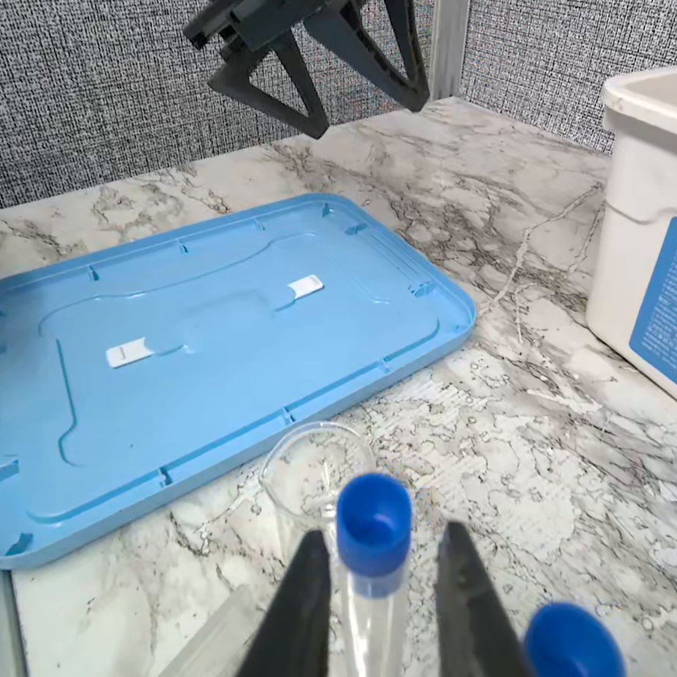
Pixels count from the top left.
The blue cap at column 372, row 515 or the lid at column 140, row 364, farther from camera? Answer in JSON.

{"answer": "lid"}

teleop here, will the blue cap at column 372, row 515 fit between the pads at 3 centimeters open? Answer in JSON.

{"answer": true}

